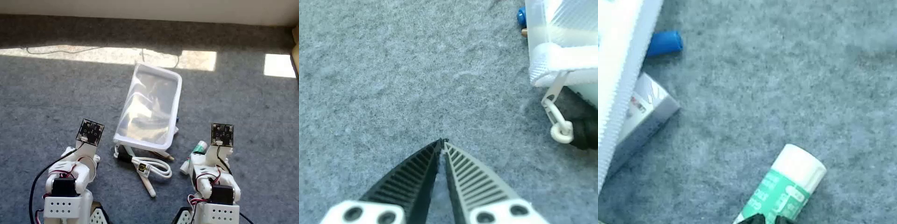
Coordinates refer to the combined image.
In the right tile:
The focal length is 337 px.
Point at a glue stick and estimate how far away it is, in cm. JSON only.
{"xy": [791, 183], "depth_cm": 12.6}
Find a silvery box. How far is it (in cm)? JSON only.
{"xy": [645, 115], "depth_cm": 13.9}
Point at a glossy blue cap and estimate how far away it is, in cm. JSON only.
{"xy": [663, 42], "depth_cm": 15.2}
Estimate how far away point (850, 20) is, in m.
0.160
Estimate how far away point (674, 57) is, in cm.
15.8
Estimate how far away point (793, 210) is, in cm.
12.8
